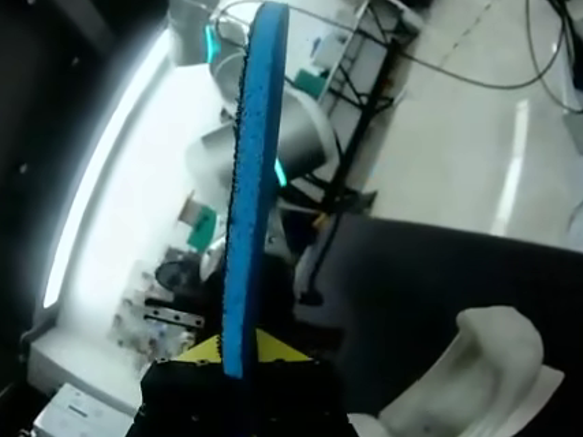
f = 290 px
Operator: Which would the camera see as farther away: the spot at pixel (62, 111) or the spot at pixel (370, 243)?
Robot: the spot at pixel (62, 111)
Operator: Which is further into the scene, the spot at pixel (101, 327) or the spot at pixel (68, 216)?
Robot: the spot at pixel (101, 327)
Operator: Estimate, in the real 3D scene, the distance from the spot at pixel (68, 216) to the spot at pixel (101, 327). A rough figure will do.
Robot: 1.6 m
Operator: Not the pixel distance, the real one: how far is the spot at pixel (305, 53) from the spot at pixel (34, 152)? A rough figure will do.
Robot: 3.1 m
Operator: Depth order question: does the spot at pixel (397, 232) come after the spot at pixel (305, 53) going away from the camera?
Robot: nope
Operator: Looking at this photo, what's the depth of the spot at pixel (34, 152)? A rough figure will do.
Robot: 2.1 m
